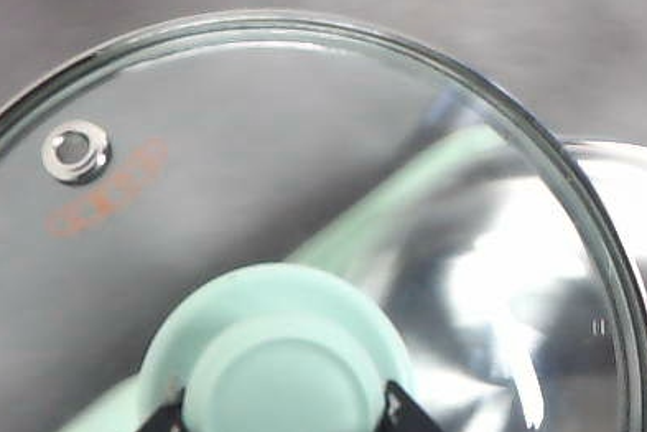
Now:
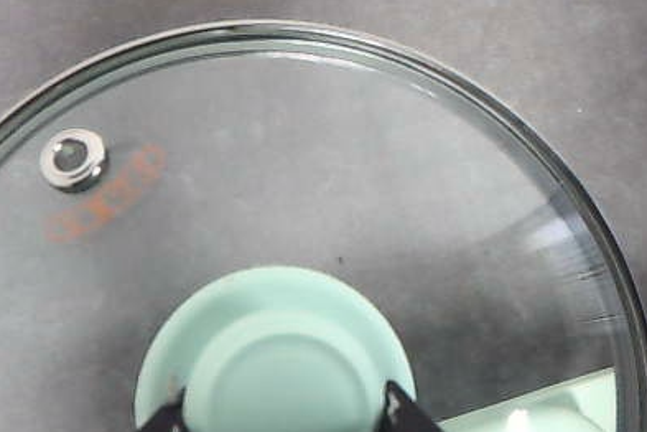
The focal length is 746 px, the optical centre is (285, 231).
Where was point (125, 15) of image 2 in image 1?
out of view
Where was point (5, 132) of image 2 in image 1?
moved
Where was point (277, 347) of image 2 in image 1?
moved
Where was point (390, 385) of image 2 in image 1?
on the gripper
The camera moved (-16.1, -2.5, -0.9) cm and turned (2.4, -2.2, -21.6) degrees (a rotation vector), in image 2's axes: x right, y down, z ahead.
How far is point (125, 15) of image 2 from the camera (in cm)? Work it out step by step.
Match in image 1: out of view, so can't triangulate
Depth ~ 39.7 cm
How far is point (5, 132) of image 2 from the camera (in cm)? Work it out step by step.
Match in image 1: it moved, so can't triangulate
Depth ~ 15.4 cm
